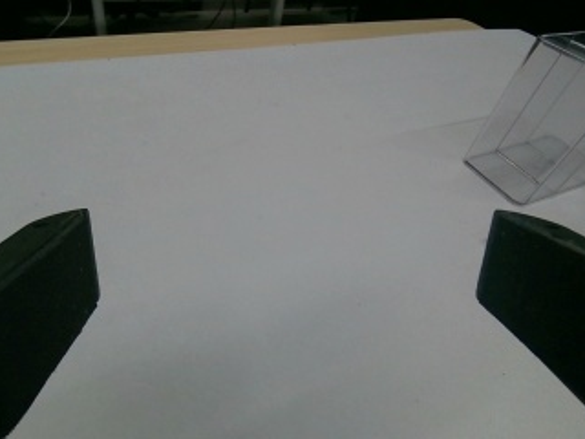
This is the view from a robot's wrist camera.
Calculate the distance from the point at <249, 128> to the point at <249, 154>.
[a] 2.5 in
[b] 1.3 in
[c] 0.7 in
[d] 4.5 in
b
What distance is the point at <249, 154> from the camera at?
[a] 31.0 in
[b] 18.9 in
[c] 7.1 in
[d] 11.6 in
d
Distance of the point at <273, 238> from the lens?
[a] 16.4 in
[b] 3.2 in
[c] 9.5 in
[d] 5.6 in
c
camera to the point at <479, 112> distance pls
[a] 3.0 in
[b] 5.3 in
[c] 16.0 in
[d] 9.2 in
c
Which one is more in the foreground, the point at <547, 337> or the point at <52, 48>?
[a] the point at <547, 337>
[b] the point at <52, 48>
a
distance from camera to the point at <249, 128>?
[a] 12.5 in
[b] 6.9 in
a
